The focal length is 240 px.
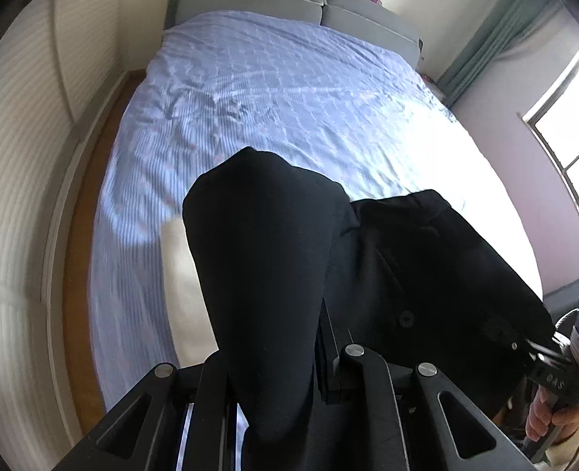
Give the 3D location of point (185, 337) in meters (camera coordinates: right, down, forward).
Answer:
(-0.134, 0.129, 0.266)

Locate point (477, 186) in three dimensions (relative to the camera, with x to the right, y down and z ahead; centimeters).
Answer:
(80.1, -22.0, 77.6)

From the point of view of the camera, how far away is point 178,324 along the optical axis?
26.9cm

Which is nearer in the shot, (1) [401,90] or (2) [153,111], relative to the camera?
(2) [153,111]

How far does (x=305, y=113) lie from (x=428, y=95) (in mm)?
1142

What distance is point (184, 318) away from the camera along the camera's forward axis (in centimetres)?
27.4

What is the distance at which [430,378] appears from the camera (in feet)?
0.19

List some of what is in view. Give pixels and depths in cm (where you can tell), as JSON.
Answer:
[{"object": "window", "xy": [570, 144]}, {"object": "bed", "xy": [281, 82], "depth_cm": 64.8}]

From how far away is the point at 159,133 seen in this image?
445mm

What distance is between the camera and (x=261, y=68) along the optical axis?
0.67 m

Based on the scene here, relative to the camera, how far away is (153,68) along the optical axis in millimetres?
568

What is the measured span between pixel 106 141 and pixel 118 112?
11.57 inches

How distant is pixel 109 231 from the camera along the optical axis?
1.061 ft

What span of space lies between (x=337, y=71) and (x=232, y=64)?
0.43m

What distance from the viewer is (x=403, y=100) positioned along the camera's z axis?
898 mm

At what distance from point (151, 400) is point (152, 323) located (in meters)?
0.28

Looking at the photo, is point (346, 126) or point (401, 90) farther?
point (401, 90)

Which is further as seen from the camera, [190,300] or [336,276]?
[190,300]
